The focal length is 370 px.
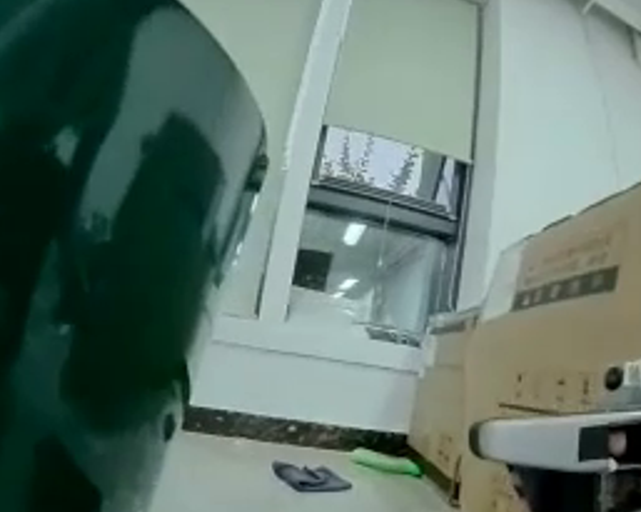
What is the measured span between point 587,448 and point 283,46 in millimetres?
2049

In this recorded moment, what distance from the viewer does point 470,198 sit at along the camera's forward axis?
1.81 meters

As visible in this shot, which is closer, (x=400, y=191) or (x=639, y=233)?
(x=639, y=233)

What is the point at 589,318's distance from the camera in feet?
1.58

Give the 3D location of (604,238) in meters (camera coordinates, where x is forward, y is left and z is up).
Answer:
(0.523, -0.445, 0.052)

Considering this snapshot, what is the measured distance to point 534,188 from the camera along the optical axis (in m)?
1.64

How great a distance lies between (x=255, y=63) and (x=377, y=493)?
185.6cm

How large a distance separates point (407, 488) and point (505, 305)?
58.1 centimetres

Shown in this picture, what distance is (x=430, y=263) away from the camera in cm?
179.9

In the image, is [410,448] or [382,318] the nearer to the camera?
[410,448]

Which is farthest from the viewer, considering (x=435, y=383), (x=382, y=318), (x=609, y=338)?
(x=382, y=318)

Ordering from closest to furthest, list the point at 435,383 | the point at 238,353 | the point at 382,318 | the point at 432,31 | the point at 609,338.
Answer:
the point at 609,338
the point at 435,383
the point at 238,353
the point at 382,318
the point at 432,31

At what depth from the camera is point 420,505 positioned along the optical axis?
76.0 centimetres

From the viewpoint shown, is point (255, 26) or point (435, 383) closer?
point (435, 383)

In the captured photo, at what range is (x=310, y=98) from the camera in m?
1.68

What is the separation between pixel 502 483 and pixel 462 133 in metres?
1.72

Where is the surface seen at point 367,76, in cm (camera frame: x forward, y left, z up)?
(189.3, -22.2, 90.0)

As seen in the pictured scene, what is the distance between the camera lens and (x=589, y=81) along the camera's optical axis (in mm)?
1891

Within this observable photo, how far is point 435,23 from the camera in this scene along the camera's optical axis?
6.747ft

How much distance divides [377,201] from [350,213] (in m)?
0.14

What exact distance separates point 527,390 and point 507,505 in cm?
21.8

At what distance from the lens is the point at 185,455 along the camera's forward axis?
937 mm

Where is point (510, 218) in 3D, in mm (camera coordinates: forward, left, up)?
(1583, -819, 194)
